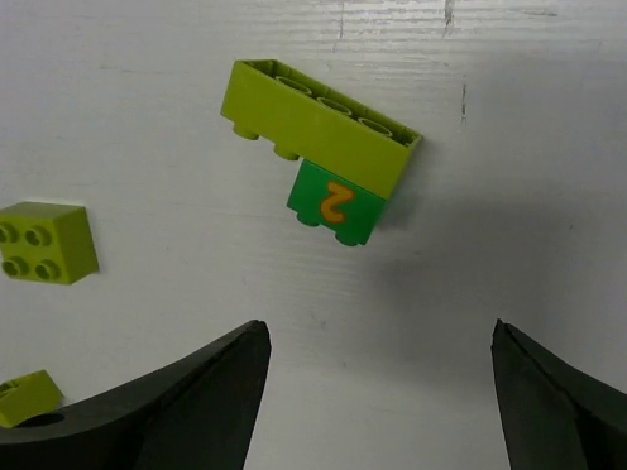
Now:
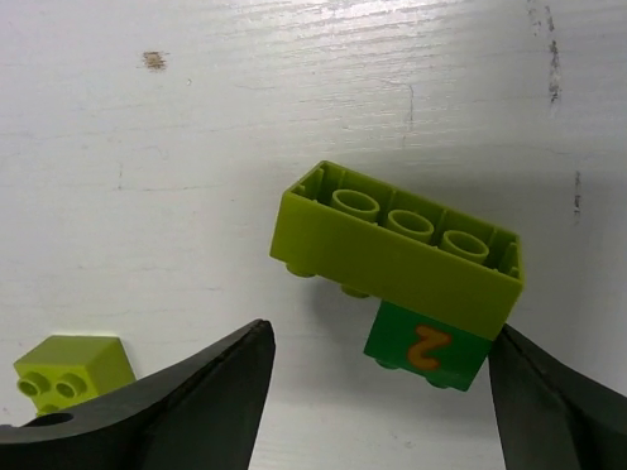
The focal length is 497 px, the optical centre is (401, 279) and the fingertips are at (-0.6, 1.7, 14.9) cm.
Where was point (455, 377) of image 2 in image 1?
[357, 230]
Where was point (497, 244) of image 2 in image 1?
[402, 135]
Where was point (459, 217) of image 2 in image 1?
[374, 114]
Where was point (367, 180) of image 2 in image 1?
[305, 77]
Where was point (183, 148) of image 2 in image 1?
[160, 37]
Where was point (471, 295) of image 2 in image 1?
[369, 156]
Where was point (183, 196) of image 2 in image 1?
[155, 79]
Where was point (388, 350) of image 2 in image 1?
[306, 204]
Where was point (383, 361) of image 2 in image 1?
[302, 217]
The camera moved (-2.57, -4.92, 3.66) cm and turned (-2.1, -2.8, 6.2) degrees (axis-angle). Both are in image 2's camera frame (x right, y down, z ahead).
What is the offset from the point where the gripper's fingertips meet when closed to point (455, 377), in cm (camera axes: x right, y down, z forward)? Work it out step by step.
Same point in image 1: (357, 230)
Lens distortion: small
Corrected for the turn = (357, 230) rotated by (2.1, 2.8, -6.2) degrees = (375, 216)
Parallax in y = 216 - 377 = -161 px
Pixels from centre = 216 - 279 = -63 px
Depth = (focal length * move down - pixels from centre * move ahead) / parallax = (497 * (-4.92) - (-63) * 3.66) / (-161) = (-2445.24 - (-230.58)) / (-161) = -2214.66 / (-161) = 13.8 cm
Right of the camera = (x - centre x) * depth / focal length = (455 - 401) * 13.8 / 497 = 1.5 cm
Down from the camera = (y - centre y) * depth / focal length = (377 - 279) * 13.8 / 497 = 2.7 cm
Offset = (right, down, depth) - fingertips = (1.5, 2.7, 13.8) - (-0.6, 1.7, 14.9) = (2.1, 1.0, -1.1) cm
Is that point where the fingertips would close? maybe
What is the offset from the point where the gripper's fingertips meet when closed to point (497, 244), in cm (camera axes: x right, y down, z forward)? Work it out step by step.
Same point in image 1: (402, 135)
Lens distortion: small
Corrected for the turn = (402, 135) rotated by (2.1, 2.8, -6.2) degrees = (410, 114)
Parallax in y = 114 - 244 = -130 px
Pixels from centre = 114 - 279 = -165 px
Depth = (focal length * move down - pixels from centre * move ahead) / parallax = (497 * (-4.92) - (-165) * 3.66) / (-130) = (-2445.24 - (-603.9)) / (-130) = -1841.34 / (-130) = 14.2 cm
Right of the camera = (x - centre x) * depth / focal length = (497 - 401) * 14.2 / 497 = 2.7 cm
Down from the camera = (y - centre y) * depth / focal length = (244 - 279) * 14.2 / 497 = -1.0 cm
Offset = (right, down, depth) - fingertips = (2.7, -1.0, 14.2) - (-0.6, 1.7, 14.9) = (3.3, -2.7, -0.7) cm
Is that point where the fingertips would close? no
